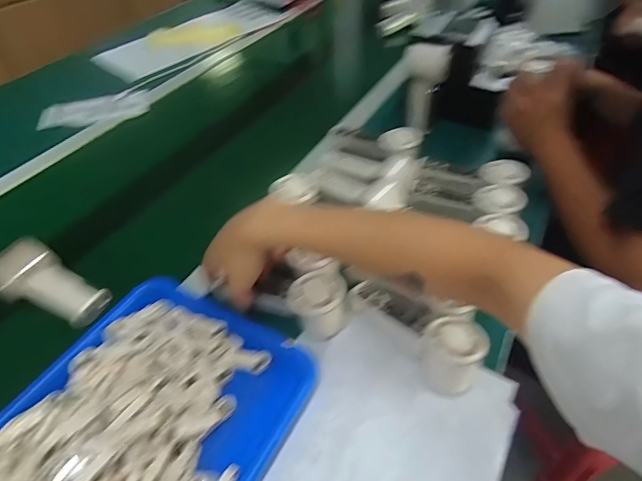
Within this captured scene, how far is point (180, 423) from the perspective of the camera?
398mm

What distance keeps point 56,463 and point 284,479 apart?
199 mm

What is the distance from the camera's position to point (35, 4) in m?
2.105

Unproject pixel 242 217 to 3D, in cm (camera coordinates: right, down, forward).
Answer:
(-7.4, -2.2, 39.5)

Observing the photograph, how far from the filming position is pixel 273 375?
437mm

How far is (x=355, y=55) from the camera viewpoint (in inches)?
85.05

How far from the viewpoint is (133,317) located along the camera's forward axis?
0.473 meters

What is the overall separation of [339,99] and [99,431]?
1496 mm

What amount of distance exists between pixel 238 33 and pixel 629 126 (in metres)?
0.956

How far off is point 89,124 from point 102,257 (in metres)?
0.316

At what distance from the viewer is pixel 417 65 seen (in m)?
0.645

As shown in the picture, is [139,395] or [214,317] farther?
[214,317]

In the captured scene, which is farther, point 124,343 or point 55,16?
point 55,16

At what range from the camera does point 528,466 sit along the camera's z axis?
3.176 ft

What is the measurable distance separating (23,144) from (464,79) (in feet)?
3.287

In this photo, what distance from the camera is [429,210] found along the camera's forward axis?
1.858 ft

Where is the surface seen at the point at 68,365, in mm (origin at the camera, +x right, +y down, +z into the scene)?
(-263, 130, 439)

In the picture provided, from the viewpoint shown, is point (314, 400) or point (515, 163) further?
point (515, 163)

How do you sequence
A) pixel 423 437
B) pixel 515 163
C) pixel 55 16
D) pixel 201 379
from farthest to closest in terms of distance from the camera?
pixel 55 16 → pixel 515 163 → pixel 201 379 → pixel 423 437

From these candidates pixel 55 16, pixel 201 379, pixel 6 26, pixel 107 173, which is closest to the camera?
pixel 201 379

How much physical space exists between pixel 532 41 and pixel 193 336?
40.78 inches

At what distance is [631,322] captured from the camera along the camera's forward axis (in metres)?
0.218

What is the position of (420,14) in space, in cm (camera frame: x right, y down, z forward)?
(27.8, -62.8, 110.9)
